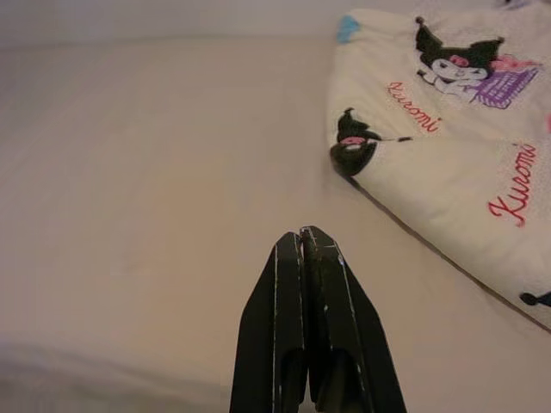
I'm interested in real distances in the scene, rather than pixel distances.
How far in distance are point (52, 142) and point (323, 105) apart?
23.07 inches

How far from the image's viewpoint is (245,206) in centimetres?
59.0

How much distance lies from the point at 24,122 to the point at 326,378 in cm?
99.1

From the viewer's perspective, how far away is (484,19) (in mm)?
797

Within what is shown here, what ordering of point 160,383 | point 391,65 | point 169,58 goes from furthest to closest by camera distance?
point 169,58 > point 391,65 > point 160,383

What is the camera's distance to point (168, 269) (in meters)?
0.52

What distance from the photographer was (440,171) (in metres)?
0.51

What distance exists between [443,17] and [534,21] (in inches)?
7.06

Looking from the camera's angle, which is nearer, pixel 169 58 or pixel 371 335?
pixel 371 335

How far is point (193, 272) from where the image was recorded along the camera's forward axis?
1.708 feet

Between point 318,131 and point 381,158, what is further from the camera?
point 318,131

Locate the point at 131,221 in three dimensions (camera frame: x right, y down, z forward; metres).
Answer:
(-0.241, 0.025, 0.584)

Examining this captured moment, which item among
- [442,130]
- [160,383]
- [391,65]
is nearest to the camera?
[160,383]

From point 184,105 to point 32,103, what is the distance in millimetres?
402

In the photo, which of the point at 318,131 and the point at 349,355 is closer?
the point at 349,355

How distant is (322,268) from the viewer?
8.0cm

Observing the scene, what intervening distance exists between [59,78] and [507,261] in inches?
41.62

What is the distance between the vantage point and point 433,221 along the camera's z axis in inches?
19.80

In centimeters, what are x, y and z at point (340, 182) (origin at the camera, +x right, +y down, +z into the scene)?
(10.7, -4.1, 61.4)

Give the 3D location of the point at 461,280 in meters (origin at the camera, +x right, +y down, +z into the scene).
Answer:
(0.258, 0.105, 0.501)

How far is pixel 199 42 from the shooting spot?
37.46 inches

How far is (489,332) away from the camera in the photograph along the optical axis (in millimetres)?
459

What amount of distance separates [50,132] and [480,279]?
87.8 cm
